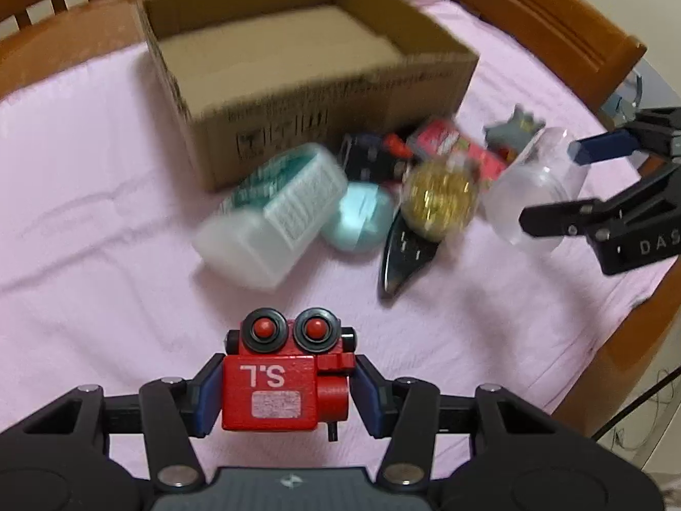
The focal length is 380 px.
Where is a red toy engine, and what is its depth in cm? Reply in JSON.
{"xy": [285, 370], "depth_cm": 13.4}
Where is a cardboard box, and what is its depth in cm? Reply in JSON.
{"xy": [276, 54], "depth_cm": 34.1}
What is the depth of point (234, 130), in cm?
23.0
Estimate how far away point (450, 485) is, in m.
0.054
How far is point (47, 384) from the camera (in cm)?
20.5
